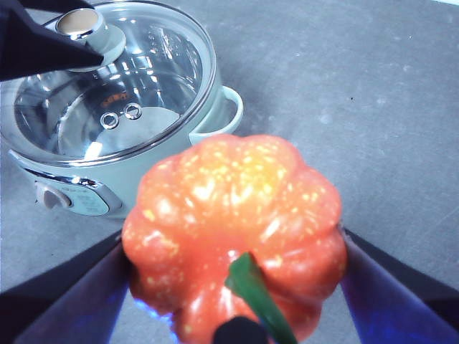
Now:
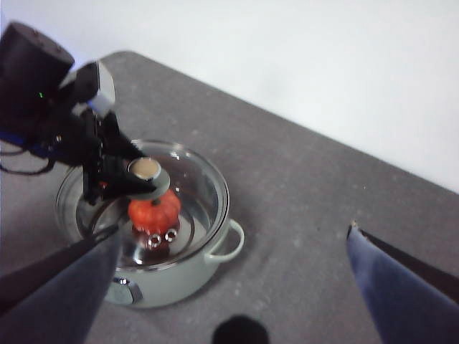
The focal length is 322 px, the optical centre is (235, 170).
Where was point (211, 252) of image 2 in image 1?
[199, 130]
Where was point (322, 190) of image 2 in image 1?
[352, 49]
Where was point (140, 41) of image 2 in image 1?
out of view
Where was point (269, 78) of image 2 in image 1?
out of view
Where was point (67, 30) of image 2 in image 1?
out of view
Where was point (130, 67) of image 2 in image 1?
out of view
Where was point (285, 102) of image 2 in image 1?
out of view
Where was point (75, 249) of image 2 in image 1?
on the gripper
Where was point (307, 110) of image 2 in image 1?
out of view
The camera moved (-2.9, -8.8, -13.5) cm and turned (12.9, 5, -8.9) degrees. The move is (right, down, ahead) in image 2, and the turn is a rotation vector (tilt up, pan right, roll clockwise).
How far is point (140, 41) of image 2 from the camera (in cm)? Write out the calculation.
Same point in image 1: out of view, so can't triangulate
Estimated depth: about 100.7 cm
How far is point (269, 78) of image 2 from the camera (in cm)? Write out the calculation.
Same point in image 1: out of view, so can't triangulate
Estimated depth: about 84.1 cm
